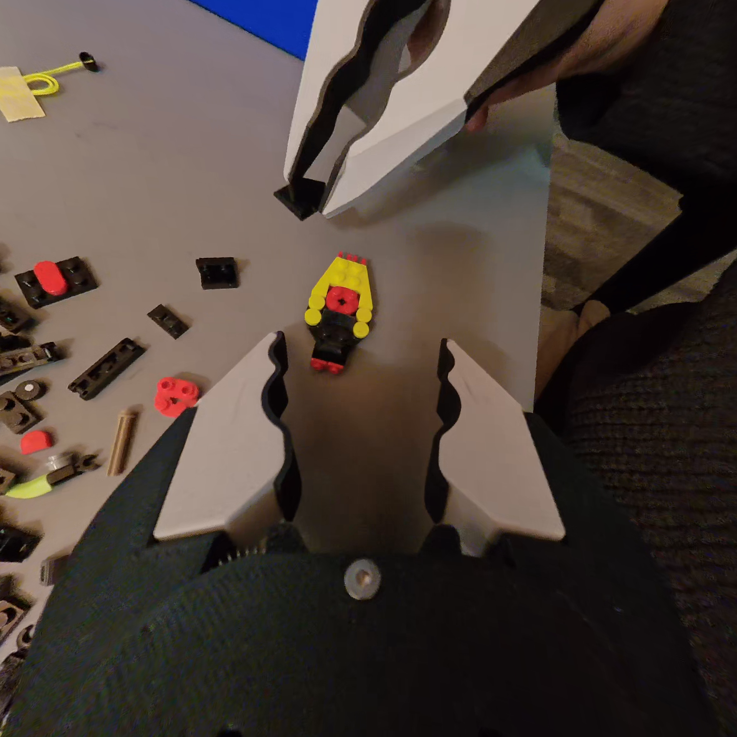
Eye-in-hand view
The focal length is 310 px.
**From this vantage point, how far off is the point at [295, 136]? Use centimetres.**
Roughly 12.3 cm.

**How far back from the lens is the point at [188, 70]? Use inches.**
Roughly 7.3 in.

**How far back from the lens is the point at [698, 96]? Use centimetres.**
Roughly 17.4 cm.

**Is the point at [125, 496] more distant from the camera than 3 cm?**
Yep.

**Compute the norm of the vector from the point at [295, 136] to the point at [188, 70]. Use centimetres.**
Roughly 13.2 cm.

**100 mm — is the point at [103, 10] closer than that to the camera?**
Nope.

